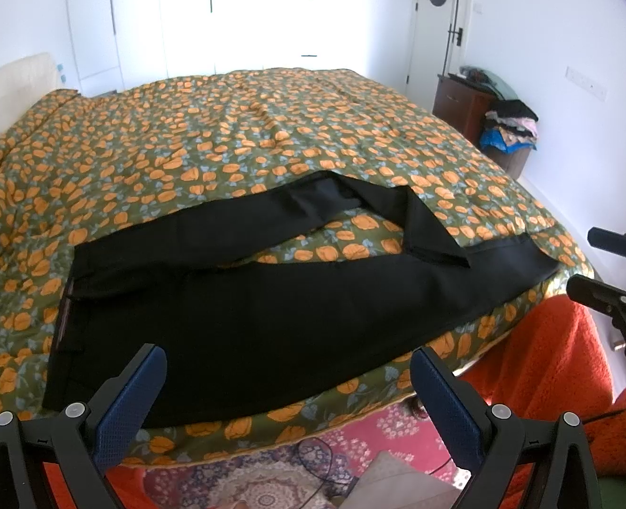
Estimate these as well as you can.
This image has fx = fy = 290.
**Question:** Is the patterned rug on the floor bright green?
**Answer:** No, the patterned rug is mostly pink and red.

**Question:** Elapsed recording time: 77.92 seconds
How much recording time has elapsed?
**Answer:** 77.92 seconds

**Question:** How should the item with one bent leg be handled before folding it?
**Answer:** Gently straighten the bent leg and smooth out the fabric before folding it.

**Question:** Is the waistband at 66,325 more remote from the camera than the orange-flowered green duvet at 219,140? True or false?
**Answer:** false

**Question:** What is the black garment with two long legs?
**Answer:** A pair of trousers

